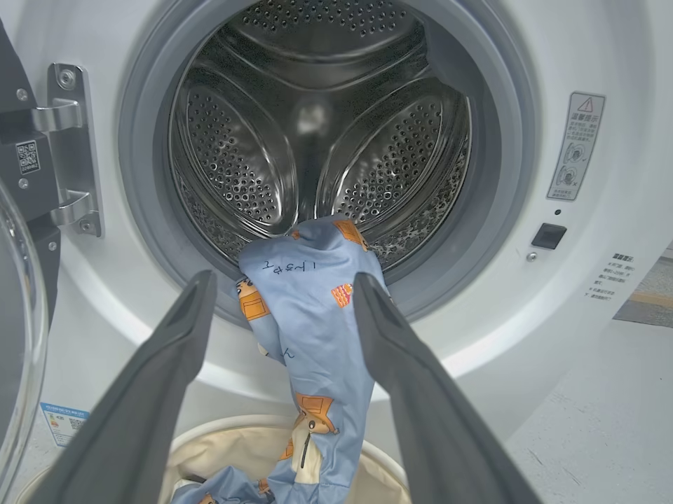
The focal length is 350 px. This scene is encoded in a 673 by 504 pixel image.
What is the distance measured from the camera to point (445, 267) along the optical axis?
343 mm

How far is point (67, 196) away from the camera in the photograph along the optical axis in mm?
256

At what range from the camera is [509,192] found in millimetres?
292

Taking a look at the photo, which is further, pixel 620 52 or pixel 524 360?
pixel 524 360

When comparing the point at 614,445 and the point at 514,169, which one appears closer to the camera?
the point at 514,169

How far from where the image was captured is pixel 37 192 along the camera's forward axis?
0.695ft

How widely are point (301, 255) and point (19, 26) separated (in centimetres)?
27.5

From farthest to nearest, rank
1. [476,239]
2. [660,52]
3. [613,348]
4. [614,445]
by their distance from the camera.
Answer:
[613,348], [614,445], [476,239], [660,52]

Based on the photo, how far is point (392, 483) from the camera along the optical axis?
39.6cm

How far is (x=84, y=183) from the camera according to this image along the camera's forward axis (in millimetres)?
262

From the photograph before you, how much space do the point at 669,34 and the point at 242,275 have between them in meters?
0.386

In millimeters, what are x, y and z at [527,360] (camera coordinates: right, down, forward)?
(195, 112, 378)

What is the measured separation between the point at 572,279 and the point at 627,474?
0.671m

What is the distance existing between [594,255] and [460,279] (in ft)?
0.357

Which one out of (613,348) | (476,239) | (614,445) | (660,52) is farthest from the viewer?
(613,348)

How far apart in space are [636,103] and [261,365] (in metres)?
0.405

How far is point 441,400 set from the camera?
6.5cm

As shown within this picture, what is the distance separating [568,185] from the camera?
11.59 inches

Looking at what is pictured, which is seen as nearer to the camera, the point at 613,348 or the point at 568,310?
the point at 568,310

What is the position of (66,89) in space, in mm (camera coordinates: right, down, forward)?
(-190, -116, 218)

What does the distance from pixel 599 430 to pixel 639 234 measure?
2.336ft

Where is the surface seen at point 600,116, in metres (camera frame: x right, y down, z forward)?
(0.192, -0.099, 0.265)

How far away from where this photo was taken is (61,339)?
1.116ft
